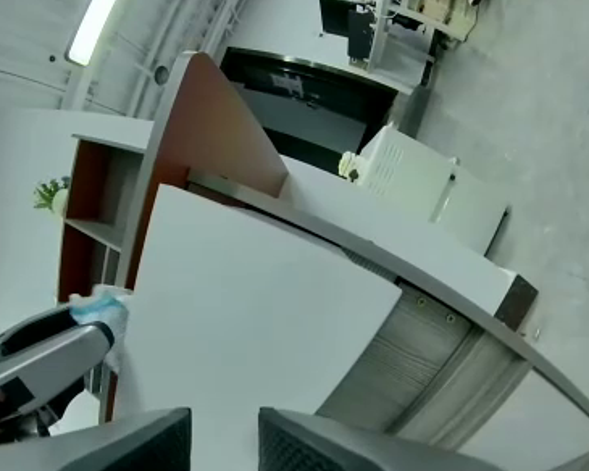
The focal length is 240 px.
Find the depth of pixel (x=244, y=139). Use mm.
About 273 mm.

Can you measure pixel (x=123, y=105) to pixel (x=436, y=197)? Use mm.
About 2913 mm.

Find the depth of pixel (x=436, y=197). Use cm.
About 78.5 cm.

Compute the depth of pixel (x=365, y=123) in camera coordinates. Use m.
About 4.019 m.

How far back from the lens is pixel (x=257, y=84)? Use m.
About 3.905 m.

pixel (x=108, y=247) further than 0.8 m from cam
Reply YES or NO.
NO.

